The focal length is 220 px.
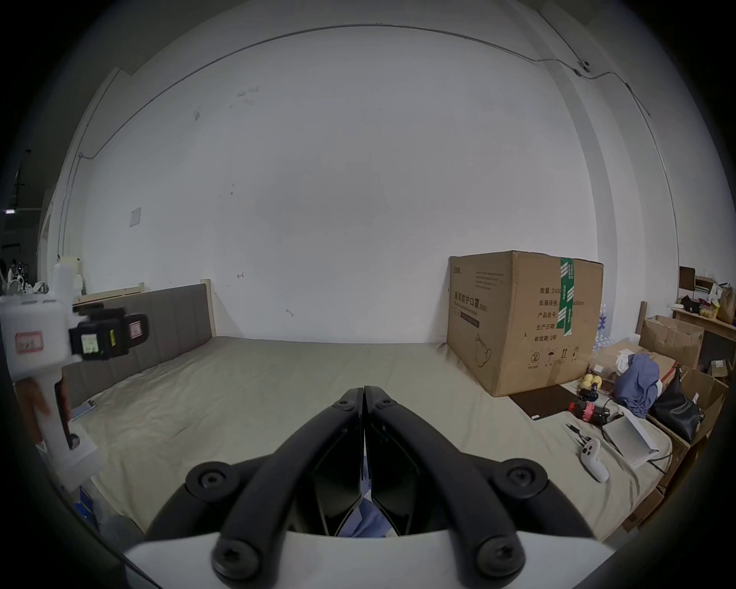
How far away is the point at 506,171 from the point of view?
1053 mm

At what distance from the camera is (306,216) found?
3.749 feet

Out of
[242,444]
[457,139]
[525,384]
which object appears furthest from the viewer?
[457,139]

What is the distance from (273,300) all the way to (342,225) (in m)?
0.593

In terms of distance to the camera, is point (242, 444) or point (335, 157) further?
point (335, 157)

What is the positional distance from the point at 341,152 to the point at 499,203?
3.239 feet

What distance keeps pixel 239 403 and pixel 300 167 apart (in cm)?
121.9

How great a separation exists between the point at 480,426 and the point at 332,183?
128.5 centimetres

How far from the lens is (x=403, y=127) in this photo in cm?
104.9

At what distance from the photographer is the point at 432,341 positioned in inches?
48.01

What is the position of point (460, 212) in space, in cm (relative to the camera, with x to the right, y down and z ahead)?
(52.6, -46.9, 111.4)

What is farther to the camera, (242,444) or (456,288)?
(456,288)

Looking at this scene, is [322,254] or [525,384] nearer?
[525,384]

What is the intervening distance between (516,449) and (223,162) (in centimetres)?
200.8

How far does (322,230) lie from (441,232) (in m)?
0.660

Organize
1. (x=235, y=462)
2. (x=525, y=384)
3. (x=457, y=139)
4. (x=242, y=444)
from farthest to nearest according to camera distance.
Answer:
1. (x=457, y=139)
2. (x=525, y=384)
3. (x=242, y=444)
4. (x=235, y=462)

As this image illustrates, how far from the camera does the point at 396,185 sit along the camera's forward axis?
3.626 ft

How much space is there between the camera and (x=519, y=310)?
576 millimetres

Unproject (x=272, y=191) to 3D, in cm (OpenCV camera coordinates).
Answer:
(-56.9, -61.8, 112.4)

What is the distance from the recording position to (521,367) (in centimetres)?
59.9

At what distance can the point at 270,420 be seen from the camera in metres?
0.519

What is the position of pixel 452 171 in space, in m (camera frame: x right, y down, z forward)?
(0.489, -0.720, 1.078)

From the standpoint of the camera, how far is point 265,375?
2.557ft
